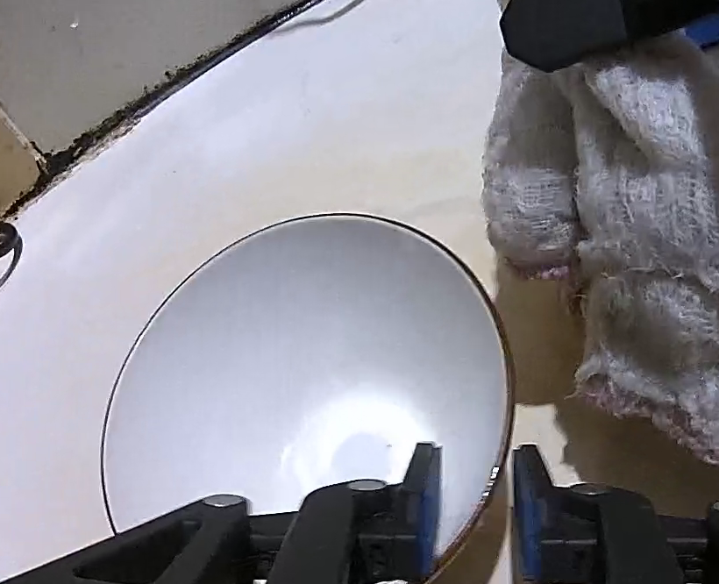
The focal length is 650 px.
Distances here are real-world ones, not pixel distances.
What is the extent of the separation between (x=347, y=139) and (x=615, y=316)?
8.30 inches

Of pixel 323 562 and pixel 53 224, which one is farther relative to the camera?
pixel 53 224

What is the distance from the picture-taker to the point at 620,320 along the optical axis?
13.6cm

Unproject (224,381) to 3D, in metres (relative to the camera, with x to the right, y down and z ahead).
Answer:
(-0.038, 0.025, 0.179)

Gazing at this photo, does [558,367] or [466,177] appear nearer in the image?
[558,367]

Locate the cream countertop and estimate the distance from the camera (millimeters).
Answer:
(328, 110), 341 millimeters

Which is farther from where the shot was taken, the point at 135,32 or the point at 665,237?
the point at 135,32

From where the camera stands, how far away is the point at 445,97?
31.4 centimetres

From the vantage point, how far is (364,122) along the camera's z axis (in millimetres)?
324

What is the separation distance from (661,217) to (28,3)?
15.03 inches

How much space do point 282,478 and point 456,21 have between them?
11.08 inches

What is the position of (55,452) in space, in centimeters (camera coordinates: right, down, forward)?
(-14.5, 7.2, 27.8)

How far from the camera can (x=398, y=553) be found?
0.321 feet

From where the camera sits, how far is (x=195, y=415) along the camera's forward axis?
0.177 m

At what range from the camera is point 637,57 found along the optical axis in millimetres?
114

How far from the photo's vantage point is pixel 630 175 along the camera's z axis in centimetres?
12.1

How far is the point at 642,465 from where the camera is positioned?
182 mm

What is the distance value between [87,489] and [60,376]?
0.229 feet
